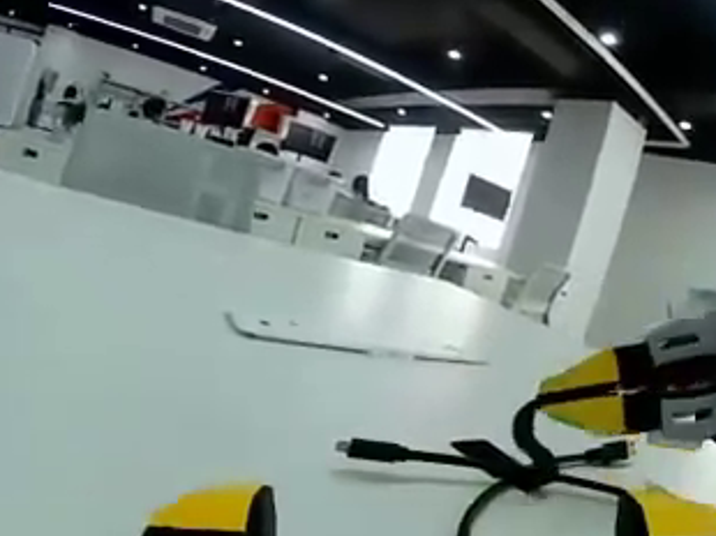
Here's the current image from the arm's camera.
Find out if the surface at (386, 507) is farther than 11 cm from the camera Yes
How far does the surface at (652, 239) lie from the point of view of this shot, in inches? 185.2 in
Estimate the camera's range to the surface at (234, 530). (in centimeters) 8.4 cm
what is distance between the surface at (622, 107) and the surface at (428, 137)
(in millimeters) 2597 mm
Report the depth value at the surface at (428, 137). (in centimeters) 608.1 cm
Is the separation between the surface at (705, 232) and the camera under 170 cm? No
